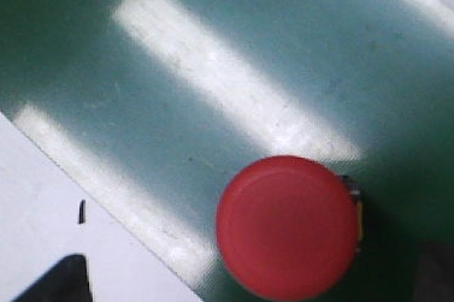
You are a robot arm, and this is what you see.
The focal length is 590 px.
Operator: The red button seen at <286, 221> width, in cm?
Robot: 3.3 centimeters
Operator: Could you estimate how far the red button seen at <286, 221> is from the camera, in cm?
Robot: 13.4 centimeters
